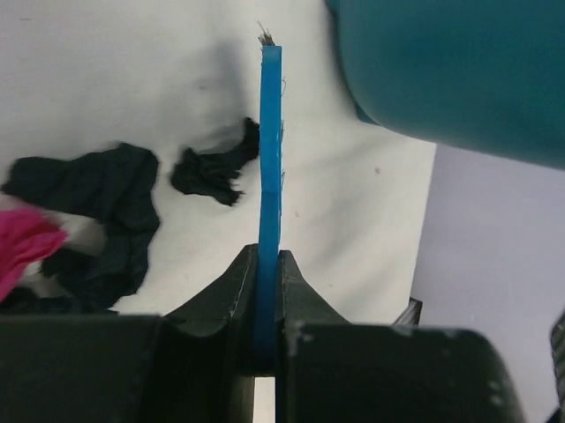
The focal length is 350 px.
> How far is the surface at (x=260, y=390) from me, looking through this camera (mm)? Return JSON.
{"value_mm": 64}
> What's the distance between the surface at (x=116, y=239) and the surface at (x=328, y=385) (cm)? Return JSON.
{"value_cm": 16.9}
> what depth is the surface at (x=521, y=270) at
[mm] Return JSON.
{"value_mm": 550}
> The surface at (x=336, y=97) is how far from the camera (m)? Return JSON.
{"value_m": 0.305}
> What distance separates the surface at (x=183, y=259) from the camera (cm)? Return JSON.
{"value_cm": 23.3}
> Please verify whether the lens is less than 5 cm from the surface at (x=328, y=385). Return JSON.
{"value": true}
